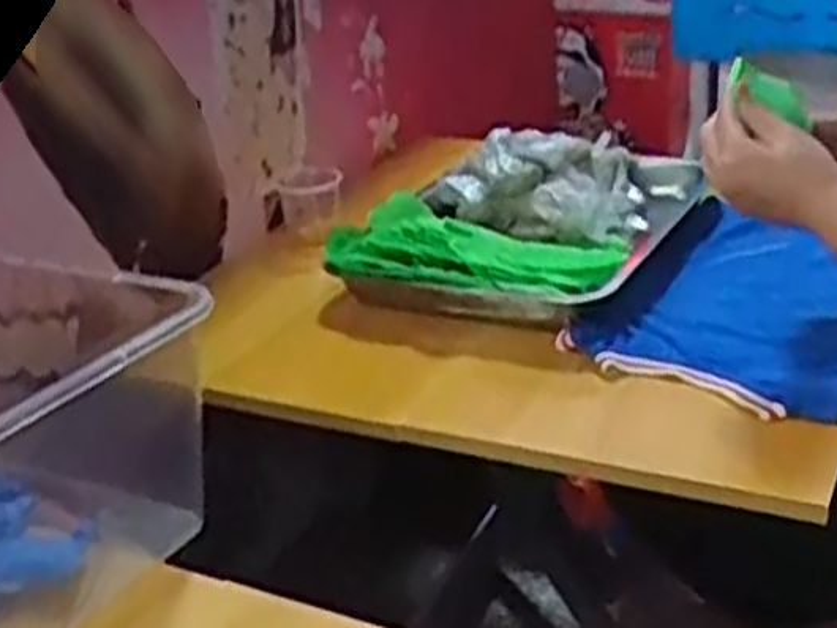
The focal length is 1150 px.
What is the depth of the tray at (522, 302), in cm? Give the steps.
Edges: (350, 293), (687, 160)
Physical span ≈ 33.1 cm
Span in pixels = √((687 - 350)² + (293 - 160)²) = 362 px
Distance = focal length × physical span / span in pixels = 1150 × 33.1 / 362 = 105.2 cm
